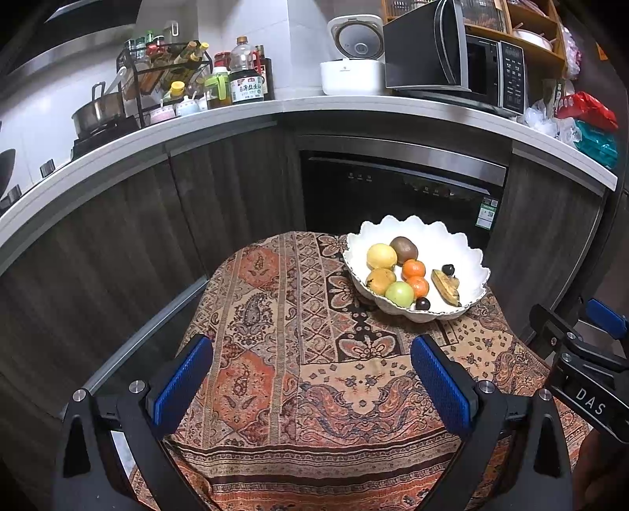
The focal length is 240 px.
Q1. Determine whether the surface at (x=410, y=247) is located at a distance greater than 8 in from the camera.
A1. yes

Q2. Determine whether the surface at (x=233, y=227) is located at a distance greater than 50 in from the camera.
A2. no

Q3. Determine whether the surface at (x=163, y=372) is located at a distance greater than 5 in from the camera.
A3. no

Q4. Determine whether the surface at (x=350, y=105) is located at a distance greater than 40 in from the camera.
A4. no

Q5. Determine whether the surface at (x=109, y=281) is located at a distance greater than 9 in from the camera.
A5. yes

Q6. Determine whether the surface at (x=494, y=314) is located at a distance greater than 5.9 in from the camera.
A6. yes

